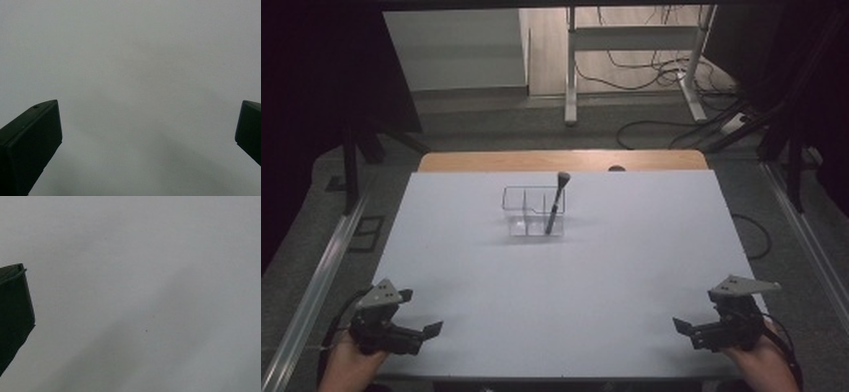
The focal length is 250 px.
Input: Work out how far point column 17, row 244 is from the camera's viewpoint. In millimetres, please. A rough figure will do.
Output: 172
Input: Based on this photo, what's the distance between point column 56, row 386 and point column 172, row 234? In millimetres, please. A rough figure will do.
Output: 127
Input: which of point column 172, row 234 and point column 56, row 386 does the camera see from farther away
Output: point column 172, row 234
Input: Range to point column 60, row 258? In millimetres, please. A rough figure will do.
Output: 170
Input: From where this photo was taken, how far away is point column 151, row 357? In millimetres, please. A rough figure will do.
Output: 146
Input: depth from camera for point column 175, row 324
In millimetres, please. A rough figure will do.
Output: 156
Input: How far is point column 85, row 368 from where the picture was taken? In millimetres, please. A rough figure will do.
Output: 141
